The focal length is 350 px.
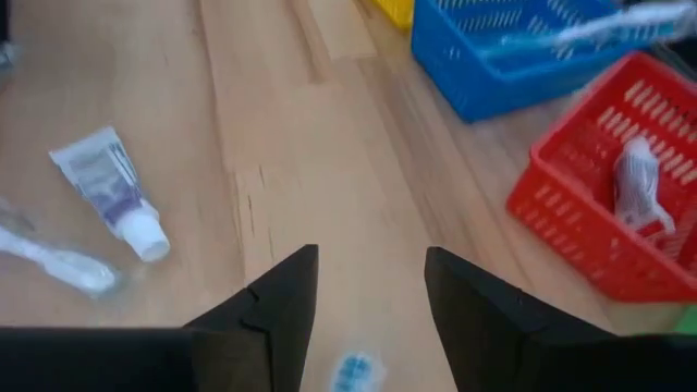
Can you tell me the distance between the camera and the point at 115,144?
0.212m

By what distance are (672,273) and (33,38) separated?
1.372 feet

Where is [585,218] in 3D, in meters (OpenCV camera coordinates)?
(0.126, 0.010, 0.185)

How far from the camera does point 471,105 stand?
0.823 ft

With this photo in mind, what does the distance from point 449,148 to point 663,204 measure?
0.522 feet

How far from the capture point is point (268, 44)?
0.285 m

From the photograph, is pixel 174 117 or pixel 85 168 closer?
pixel 85 168

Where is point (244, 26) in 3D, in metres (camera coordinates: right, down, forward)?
(-0.084, -0.143, 0.292)

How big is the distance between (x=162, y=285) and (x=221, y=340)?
0.163 metres

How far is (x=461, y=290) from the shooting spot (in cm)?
8.0

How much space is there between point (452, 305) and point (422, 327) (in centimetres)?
11.4

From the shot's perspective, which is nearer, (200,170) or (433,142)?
(200,170)

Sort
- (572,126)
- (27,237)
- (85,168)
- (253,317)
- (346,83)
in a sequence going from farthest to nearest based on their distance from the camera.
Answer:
(346,83)
(572,126)
(85,168)
(27,237)
(253,317)

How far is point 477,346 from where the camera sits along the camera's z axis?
0.073m

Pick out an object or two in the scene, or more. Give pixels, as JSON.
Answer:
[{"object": "red basket", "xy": [610, 207]}]

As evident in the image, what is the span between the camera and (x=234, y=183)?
218mm

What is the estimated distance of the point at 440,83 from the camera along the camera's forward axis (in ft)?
0.898

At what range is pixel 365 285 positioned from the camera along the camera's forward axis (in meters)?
0.197
